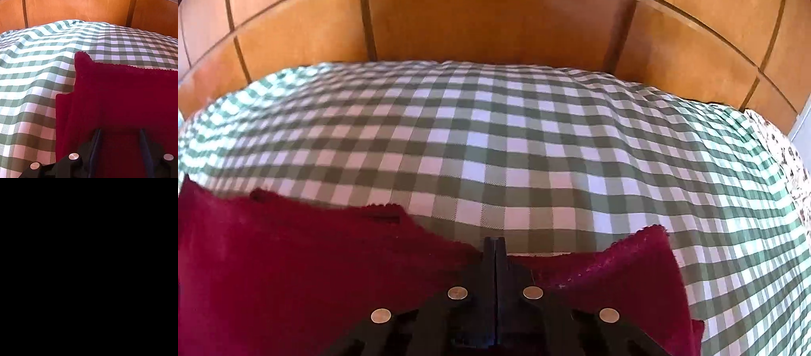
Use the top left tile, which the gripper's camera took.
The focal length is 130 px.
For this image, determine the depth of the spot at (10, 87). Measure in millimeters. A rough figure will do. -> 197mm.
Compute the depth of the wooden headboard at pixel (76, 7) in camera coordinates. Measure in millimeters. A rough figure will do. -> 390mm.
What depth would a depth sensor at the camera report for the spot at (177, 12) (millimeters)? A rough figure will do. -> 335mm.
Distance of the spot at (172, 32) from the lens (millimeters)? A rough figure will do. -> 396mm.
how far away is the spot at (139, 13) from the camera in this shot
Measure in millimeters. A rough figure will do. -> 375mm.
how about the spot at (114, 38), is it farther than 500mm from the camera
(Y/N) -> N.
Compare the spot at (57, 165) with the spot at (27, 109): which one is closer to the camera? -> The spot at (57, 165).
The wooden headboard at pixel (76, 7) and the spot at (172, 32): distance (millimeters)? A rough figure will do. -> 370mm.
